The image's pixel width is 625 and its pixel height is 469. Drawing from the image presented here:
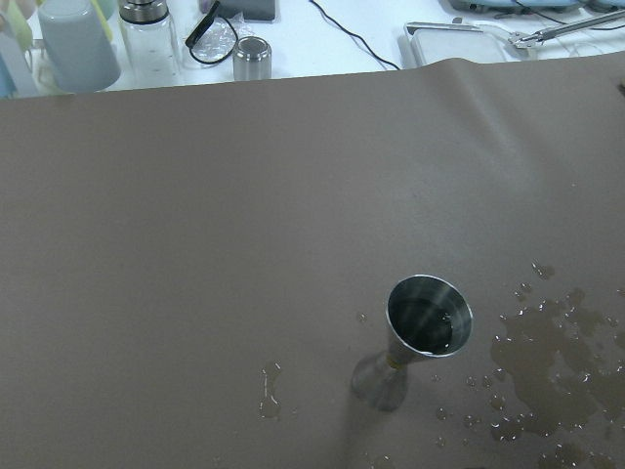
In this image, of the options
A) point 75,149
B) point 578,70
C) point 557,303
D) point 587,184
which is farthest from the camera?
point 578,70

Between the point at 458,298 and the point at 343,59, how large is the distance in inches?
23.26

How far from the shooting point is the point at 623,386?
1.153 feet

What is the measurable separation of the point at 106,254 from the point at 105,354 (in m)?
0.09

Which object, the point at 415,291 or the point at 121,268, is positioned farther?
the point at 121,268

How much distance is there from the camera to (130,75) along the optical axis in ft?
1.80

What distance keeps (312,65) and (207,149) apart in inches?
13.56

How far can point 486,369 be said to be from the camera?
349 mm

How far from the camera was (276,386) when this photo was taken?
326 millimetres

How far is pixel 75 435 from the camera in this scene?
0.29 metres

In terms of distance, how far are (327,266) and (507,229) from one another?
0.18 metres

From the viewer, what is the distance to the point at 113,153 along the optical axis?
436mm

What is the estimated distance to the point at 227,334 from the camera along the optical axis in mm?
345

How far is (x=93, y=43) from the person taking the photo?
1.634ft

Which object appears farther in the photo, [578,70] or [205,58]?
[205,58]

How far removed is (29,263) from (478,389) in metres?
0.36

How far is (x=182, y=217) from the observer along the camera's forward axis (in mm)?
402

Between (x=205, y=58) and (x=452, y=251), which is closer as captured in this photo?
(x=452, y=251)

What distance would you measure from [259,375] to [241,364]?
0.050 feet

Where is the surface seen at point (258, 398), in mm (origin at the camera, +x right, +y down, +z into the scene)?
(-39, 113, 320)

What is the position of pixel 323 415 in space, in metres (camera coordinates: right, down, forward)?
(0.007, 0.125, 0.317)

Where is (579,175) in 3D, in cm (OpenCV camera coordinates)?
(28.5, -6.6, 48.5)

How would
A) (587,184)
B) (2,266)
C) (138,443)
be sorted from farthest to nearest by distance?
(587,184), (2,266), (138,443)
